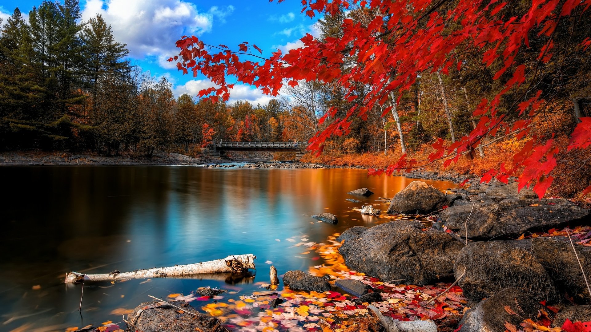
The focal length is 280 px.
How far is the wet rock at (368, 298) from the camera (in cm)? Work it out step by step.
Edges: (351, 301), (380, 295)
Real span ~ 37.0 cm
Span in pixels = sqrt((380 - 351)**2 + (301 - 295)**2) = 30 px
Depth = focal length * real span / span in pixels = 280 * 37.0 / 30 = 345.3 cm
